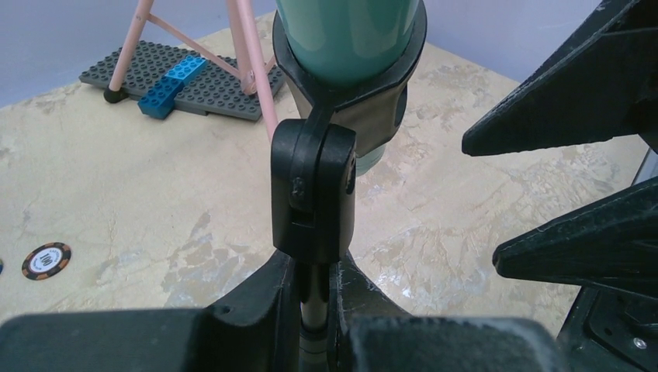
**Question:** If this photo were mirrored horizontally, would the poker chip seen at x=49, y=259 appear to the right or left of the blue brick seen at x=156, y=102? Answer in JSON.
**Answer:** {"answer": "right"}

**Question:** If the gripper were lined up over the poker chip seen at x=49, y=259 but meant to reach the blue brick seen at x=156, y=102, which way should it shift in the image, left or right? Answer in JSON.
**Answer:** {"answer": "right"}

